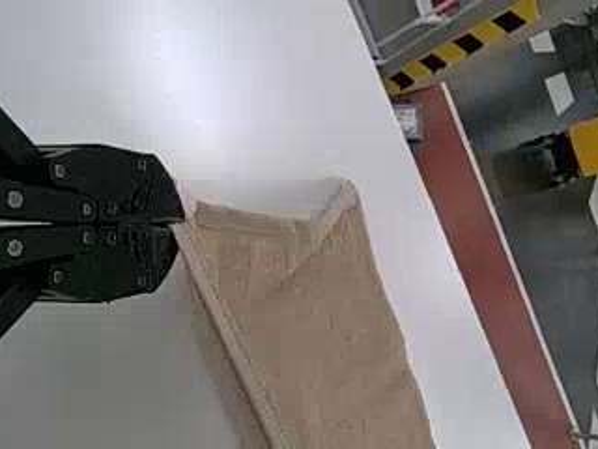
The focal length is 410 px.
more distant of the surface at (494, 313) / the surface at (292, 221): the surface at (494, 313)
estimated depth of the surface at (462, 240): 8.1 ft
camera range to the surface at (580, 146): 12.8 ft
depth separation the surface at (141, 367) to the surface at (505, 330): 7.6 ft
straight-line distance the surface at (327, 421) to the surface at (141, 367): 0.6 ft
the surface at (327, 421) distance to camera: 1.1 ft
